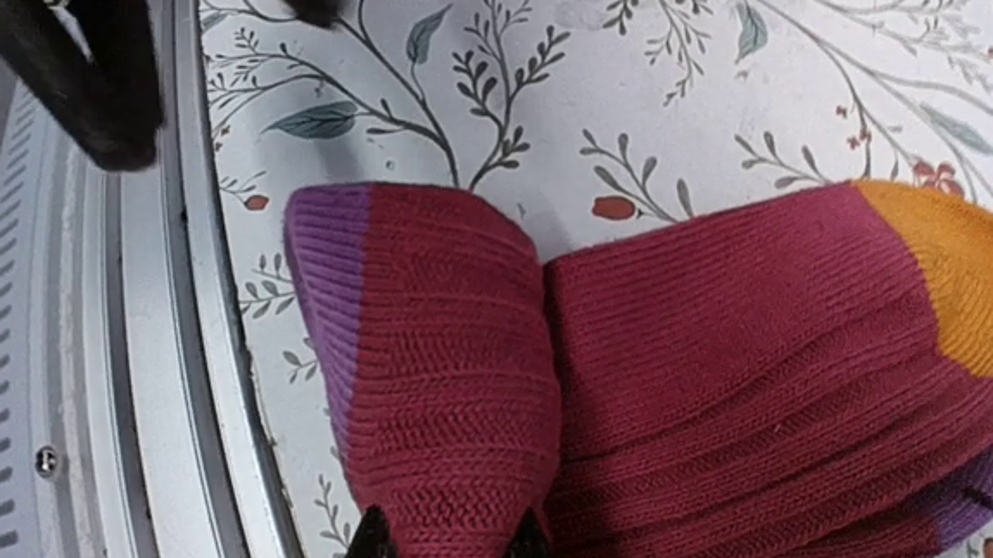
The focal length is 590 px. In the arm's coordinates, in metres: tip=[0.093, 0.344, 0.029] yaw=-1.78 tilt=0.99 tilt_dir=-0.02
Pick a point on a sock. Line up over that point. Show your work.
Sock: pixel (418, 282)
Going straight down, the gripper lands at: (451, 528)
Offset right in the image ≈ 0.003 m
Offset up in the image ≈ 0.037 m
Image right, in the arm's axes = (cos(yaw), sin(yaw)) = (cos(-1.78), sin(-1.78)) = (-0.208, -0.978)
Image up, in the arm's axes = (-sin(yaw), cos(yaw)) = (0.978, -0.208)
Move = offset right × image right + offset up × image up = 0.003 × (-0.208, -0.978) + 0.037 × (0.978, -0.208) = (0.036, -0.011) m
Target = tip + move = (0.093, 0.344) + (0.036, -0.011) = (0.129, 0.333) m
Distance to move = √(0.036² + (-0.011)²) = 0.038 m
Lined up to begin with (within 0.02 m)? 0.038 ≥ 0.02, so no
